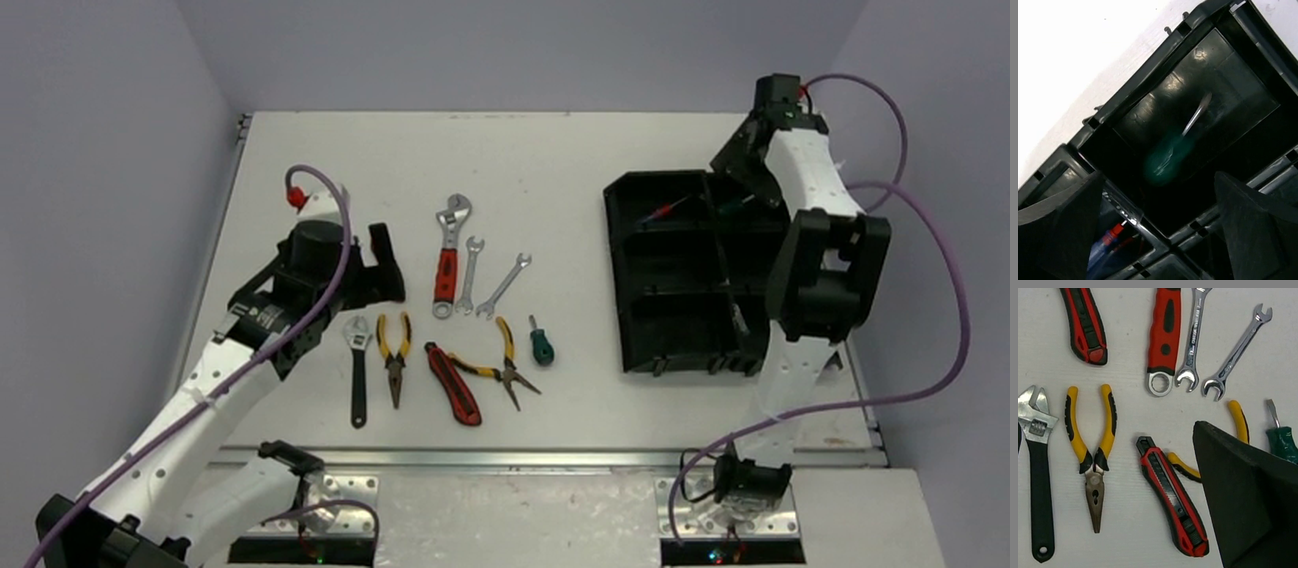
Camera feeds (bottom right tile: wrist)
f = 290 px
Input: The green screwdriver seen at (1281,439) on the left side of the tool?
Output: nope
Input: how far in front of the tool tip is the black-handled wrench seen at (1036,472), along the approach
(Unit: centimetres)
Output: 4.9 cm
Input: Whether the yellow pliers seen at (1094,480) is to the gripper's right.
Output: nope
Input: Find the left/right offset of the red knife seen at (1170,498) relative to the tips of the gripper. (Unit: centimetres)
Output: right 6.7 cm
